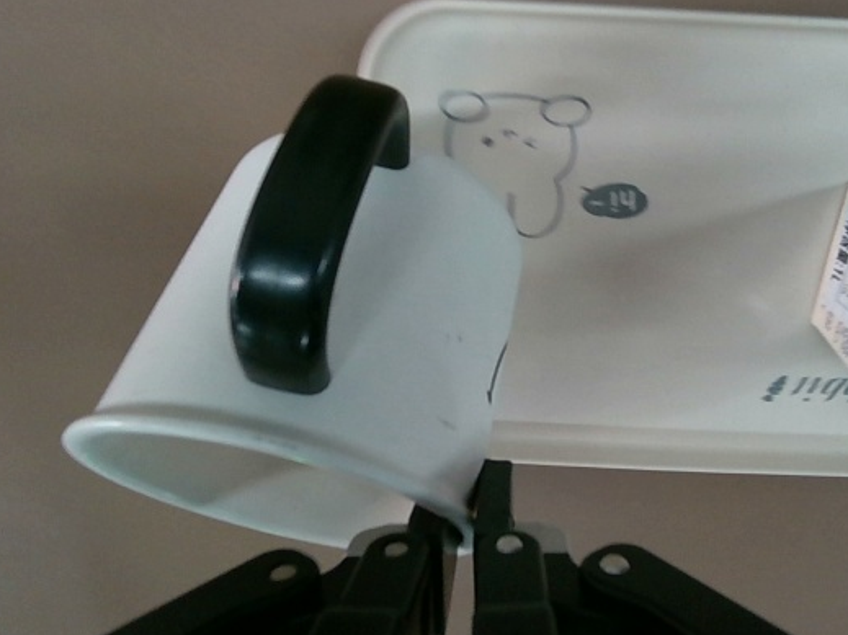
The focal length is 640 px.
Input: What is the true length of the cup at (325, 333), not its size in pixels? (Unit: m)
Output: ~0.116m
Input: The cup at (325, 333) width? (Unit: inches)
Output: ~3.2in
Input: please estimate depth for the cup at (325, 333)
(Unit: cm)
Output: ~10.5cm
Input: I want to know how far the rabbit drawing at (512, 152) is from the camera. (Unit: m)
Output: ~0.265m
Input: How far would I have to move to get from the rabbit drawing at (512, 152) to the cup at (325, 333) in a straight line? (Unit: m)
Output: ~0.172m
